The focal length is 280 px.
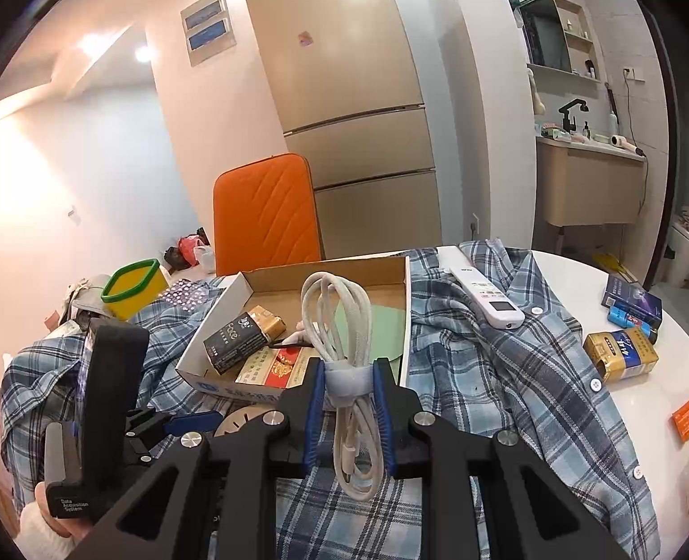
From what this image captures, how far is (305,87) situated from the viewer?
80.5 centimetres

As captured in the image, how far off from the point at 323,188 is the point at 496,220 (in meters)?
0.767

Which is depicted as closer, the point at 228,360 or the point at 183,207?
the point at 228,360

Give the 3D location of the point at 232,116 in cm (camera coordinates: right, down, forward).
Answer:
(-66.1, -97.0, 131.8)

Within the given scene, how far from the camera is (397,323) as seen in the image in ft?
0.856

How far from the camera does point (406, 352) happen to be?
0.692 feet

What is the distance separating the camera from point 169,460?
5.0 cm

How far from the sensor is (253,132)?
54.13 inches

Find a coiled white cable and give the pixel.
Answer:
(344, 333)

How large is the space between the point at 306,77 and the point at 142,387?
3.326 feet

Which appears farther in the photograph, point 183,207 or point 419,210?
point 183,207

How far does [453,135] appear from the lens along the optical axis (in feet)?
4.237

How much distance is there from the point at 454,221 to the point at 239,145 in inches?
54.24

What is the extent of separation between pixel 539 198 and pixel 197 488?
1.502 meters

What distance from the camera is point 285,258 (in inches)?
26.18

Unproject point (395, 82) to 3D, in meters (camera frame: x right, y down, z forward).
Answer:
(0.176, -0.696, 0.770)

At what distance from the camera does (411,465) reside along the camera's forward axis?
2.39 inches

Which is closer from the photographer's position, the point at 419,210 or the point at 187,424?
the point at 187,424
